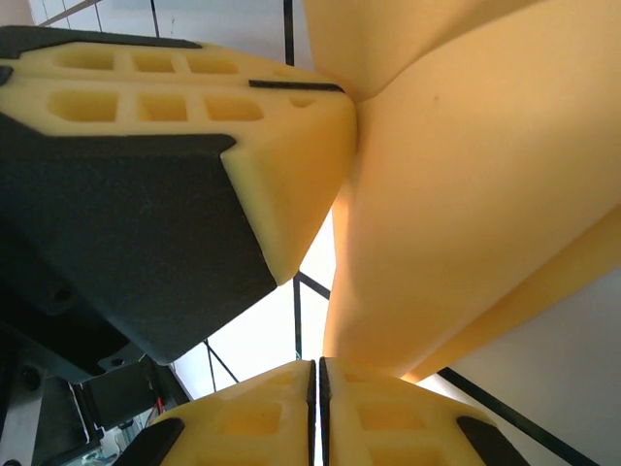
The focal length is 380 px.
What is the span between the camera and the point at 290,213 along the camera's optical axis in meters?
0.07

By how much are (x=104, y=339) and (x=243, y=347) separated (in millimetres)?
110

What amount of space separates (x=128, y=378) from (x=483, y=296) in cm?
39.9

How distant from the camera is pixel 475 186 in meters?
0.06

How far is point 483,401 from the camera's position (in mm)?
84

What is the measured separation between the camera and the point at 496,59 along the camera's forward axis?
6.0 centimetres

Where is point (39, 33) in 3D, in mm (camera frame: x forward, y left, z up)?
(78, 56, 42)

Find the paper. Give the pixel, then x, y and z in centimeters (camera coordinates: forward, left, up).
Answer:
(467, 194), at (6.6, -2.7, 0.7)

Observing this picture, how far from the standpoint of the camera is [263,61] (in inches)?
3.45

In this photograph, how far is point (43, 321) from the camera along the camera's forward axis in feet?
0.26

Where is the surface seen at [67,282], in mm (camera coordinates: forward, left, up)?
(62, 40, -8)

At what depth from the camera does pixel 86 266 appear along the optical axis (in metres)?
0.06

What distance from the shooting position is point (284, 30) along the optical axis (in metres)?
0.10

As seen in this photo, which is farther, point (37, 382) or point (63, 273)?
point (37, 382)

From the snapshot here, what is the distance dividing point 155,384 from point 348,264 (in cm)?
36.8

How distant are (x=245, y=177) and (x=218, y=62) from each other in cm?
3.9

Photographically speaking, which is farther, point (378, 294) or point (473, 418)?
point (378, 294)
